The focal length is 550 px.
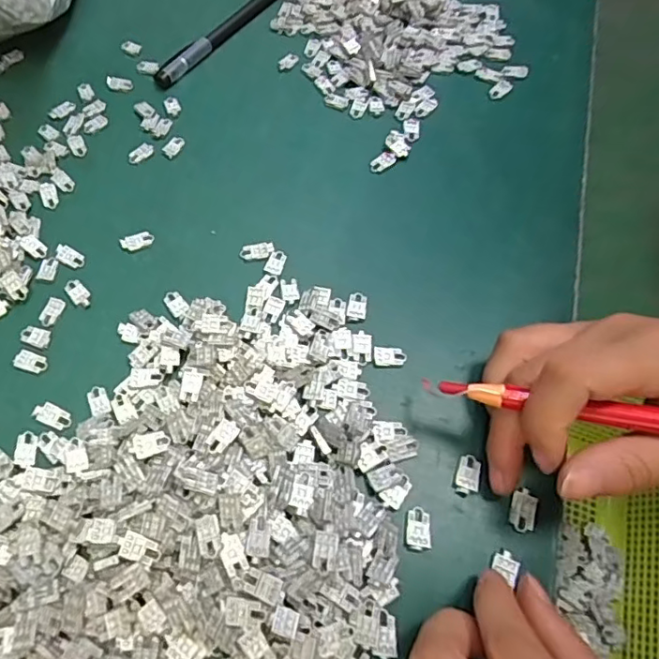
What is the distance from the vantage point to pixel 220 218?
0.913 feet

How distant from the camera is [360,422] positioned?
9.22 inches

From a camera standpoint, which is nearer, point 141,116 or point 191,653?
point 191,653

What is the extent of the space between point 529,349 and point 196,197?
17.4 centimetres

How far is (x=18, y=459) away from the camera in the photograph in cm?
20.9

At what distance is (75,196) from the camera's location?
0.889 feet

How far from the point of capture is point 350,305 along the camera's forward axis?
26.2cm

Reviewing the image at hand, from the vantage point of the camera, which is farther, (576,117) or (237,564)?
(576,117)

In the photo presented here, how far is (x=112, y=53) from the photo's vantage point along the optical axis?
323 mm

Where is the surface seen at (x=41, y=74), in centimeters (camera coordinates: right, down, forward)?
(-18.4, -16.4, 31.0)

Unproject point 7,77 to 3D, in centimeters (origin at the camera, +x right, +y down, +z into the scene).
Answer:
(-20.6, -16.2, 30.6)

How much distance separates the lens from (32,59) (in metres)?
0.31

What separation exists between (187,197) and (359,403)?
141 mm

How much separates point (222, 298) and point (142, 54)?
18.9 cm

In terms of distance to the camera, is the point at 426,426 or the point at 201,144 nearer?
the point at 426,426

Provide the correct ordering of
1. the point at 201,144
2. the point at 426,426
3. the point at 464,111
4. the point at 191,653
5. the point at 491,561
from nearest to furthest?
1. the point at 191,653
2. the point at 491,561
3. the point at 426,426
4. the point at 201,144
5. the point at 464,111

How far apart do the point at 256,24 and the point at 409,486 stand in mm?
302

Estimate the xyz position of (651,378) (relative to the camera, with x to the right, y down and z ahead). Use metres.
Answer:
(0.101, 0.014, 0.202)

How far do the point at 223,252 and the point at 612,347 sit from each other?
0.543ft

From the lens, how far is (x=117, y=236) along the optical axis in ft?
0.86

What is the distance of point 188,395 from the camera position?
0.23m

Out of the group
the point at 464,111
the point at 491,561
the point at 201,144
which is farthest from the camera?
the point at 464,111

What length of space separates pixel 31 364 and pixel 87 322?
0.102 feet
